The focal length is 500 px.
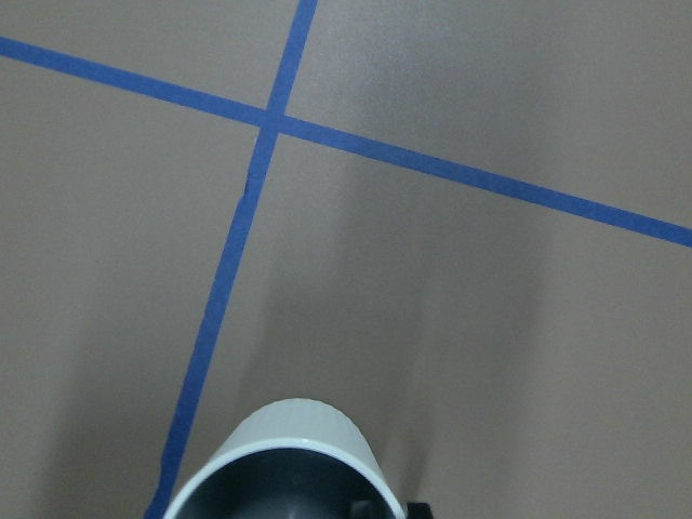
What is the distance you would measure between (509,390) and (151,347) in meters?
0.183

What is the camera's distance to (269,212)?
0.260m

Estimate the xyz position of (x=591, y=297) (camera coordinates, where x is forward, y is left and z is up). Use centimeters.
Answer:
(26.7, -13.1, -2.1)

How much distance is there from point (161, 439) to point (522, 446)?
18.1 centimetres

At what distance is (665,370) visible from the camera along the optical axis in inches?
10.46

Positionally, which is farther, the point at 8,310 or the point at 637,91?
the point at 637,91

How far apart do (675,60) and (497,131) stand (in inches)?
4.55

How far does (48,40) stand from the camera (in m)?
0.262

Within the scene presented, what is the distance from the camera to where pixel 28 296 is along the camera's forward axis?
0.813ft

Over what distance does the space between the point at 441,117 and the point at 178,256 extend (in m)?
0.158

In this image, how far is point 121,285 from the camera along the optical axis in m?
0.251

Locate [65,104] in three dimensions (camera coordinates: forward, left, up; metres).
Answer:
(0.259, 0.146, 0.080)

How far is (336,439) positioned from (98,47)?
0.233m

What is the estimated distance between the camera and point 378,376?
255mm

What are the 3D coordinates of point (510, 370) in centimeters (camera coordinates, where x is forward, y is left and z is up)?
(26.0, -8.5, -5.9)

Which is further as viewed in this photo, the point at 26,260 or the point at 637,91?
the point at 637,91

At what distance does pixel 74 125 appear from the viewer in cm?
25.8

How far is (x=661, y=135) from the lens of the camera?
28.0 centimetres

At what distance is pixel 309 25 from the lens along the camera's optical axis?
0.273 metres

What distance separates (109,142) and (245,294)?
0.348 feet

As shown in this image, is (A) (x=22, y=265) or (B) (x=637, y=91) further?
(B) (x=637, y=91)
